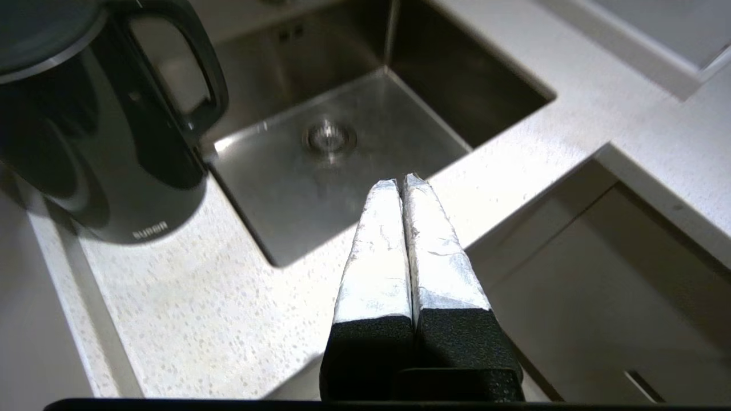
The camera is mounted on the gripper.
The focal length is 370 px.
What depth does the camera see the kettle near [97, 132] at in centimeters? Tell me briefly. In this image, the depth of the kettle near [97, 132] is roughly 28.1 cm.
What depth does the camera see pixel [38, 390] at in centimeters? Tell me briefly. In this image, the depth of pixel [38, 390] is roughly 24.8 cm.
What depth does the camera see pixel [187, 166] at in centimeters? Tell me briefly. In this image, the depth of pixel [187, 166] is roughly 39.4 cm.
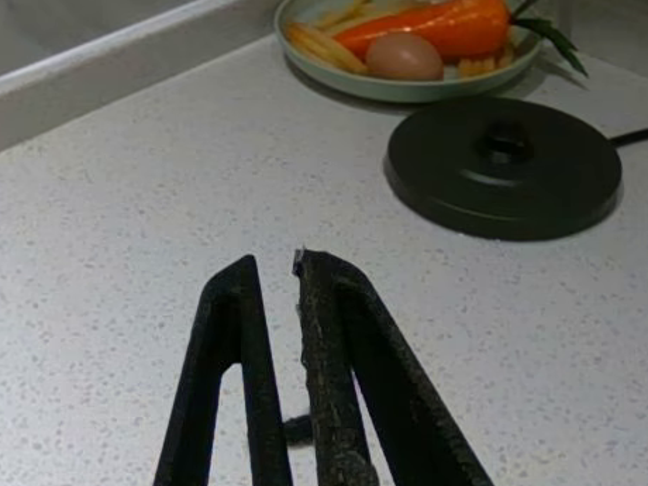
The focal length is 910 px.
What depth does the camera see pixel [534, 448] at in centimeters? Tell me briefly. In this image, the depth of pixel [534, 448] is roughly 42.9 cm.
What depth does the camera see pixel [54, 285] at in centimeters? Tell me briefly. In this image, the depth of pixel [54, 285] is roughly 50.1 cm.
What depth does the camera see pixel [220, 92] at in centimeters? Tell me briefly. In this image, the depth of pixel [220, 92] is roughly 67.2 cm.
